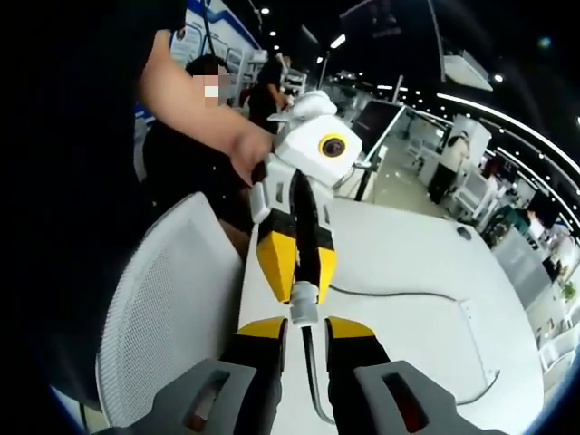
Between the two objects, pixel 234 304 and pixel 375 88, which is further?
pixel 375 88

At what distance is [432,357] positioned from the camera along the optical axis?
25.7cm

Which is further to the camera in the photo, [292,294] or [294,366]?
[294,366]

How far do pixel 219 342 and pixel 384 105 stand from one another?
839mm

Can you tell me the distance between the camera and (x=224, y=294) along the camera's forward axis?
12.97 inches

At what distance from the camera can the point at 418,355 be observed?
0.265 meters

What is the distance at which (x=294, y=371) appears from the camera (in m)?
0.237

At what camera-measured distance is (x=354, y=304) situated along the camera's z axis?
355 mm

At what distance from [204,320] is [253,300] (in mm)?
99

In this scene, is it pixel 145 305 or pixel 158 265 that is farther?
pixel 158 265

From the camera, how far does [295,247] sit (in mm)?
136

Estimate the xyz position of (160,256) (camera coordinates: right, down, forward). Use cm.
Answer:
(-19.8, 4.6, 22.1)

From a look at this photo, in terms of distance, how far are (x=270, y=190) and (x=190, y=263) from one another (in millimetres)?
221

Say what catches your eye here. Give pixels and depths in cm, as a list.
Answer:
- gland (304, 307): 11.4 cm

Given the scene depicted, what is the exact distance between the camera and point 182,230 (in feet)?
0.875

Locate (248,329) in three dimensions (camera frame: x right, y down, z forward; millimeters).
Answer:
(-25, 53, 85)

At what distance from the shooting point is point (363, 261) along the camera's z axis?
45.5 centimetres

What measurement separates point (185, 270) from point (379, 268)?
1.399 ft
